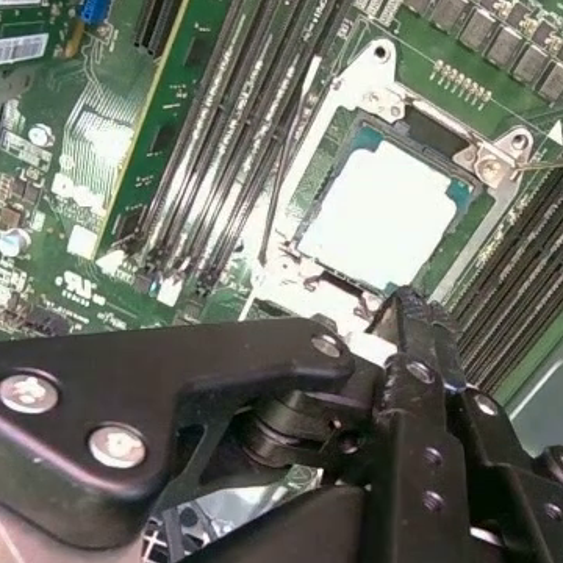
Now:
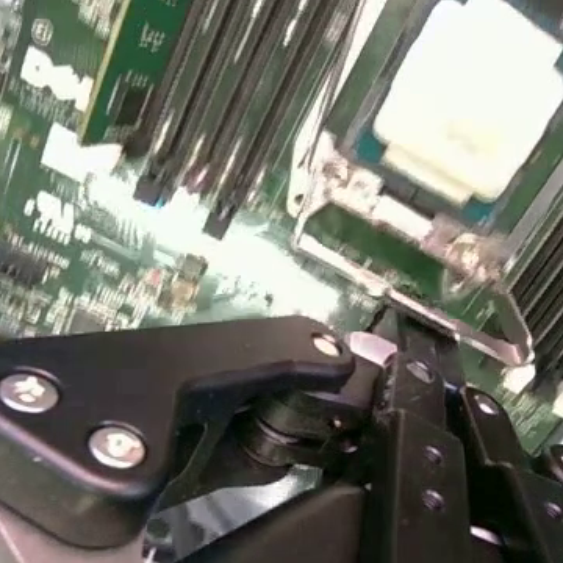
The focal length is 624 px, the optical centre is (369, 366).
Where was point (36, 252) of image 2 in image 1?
[64, 312]
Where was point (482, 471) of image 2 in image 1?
on the gripper
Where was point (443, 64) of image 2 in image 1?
[361, 191]
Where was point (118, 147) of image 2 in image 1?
[121, 252]
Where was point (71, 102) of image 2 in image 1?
[88, 208]
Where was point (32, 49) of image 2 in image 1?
[59, 174]
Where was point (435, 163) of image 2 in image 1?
[359, 259]
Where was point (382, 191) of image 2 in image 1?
[322, 275]
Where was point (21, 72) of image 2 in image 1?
[51, 188]
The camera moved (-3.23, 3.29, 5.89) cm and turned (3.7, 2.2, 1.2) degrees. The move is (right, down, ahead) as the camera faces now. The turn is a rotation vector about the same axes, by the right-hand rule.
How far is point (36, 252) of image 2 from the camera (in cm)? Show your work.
Same point in image 1: (64, 312)
Lens distortion: small
With the camera's turn undone = (64, 312) rotated by (-3.7, -2.2, -1.2) degrees = (34, 359)
Disparity in y = 359 - 252 = 107 px
Pixels from centre = 359 - 366 = -7 px
Depth = (focal length * move down - pixels from centre * move ahead) / disparity = (624 * 3.29 - (-7) * 5.89) / 107 = (2052.96 - (-41.23)) / 107 = 2094.19 / 107 = 19.6 cm
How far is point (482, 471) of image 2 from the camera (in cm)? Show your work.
Same point in image 1: it moves with the camera, so can't triangulate
Estimated depth ≈ 10.7 cm
